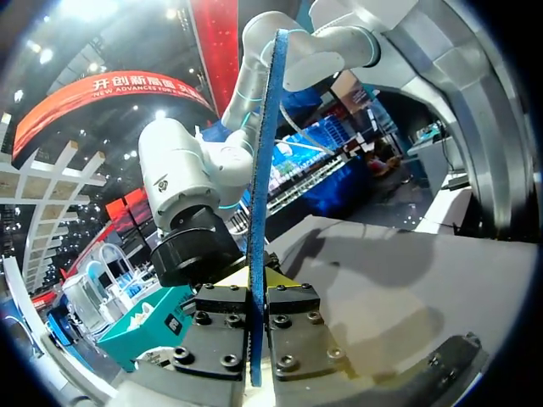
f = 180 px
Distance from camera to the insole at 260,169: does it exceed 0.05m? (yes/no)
yes
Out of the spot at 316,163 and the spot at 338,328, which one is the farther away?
the spot at 316,163
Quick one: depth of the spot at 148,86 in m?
2.96m
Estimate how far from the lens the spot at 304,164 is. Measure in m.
2.42m
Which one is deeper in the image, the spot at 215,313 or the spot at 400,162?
the spot at 400,162
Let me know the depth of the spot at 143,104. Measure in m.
3.56m
